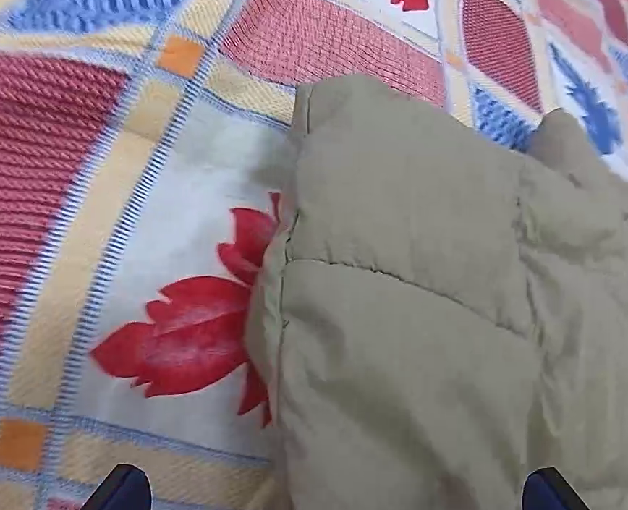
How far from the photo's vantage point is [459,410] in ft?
0.477

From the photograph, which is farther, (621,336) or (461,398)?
(621,336)

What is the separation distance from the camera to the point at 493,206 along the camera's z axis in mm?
189

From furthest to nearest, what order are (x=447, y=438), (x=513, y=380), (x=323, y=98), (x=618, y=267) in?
(x=618, y=267) → (x=323, y=98) → (x=513, y=380) → (x=447, y=438)

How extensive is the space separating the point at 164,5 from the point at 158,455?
223mm

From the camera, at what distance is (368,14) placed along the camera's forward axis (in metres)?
0.293

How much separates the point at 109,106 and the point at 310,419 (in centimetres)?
16.7

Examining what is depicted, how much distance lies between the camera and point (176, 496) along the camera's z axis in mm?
154

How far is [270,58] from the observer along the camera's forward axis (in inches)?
9.08

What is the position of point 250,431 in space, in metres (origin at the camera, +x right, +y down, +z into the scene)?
(-0.027, 0.074, 0.176)

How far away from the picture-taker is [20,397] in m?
0.137

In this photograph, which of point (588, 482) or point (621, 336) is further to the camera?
point (621, 336)

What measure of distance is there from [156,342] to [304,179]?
0.281ft

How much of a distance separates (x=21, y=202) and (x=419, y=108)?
18.0 centimetres

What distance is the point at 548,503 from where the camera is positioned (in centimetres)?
8.1

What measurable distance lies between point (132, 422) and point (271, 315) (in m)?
0.074

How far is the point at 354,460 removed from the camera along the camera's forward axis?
0.132m

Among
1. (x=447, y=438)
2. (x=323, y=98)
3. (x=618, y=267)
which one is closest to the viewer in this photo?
(x=447, y=438)

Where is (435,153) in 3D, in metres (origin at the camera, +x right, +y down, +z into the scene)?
(0.052, -0.046, 0.186)

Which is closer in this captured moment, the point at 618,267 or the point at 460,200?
the point at 460,200

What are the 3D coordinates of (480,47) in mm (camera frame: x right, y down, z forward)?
(148, -199, 361)

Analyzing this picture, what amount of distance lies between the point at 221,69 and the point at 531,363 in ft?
0.669

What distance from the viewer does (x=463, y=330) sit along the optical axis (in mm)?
160
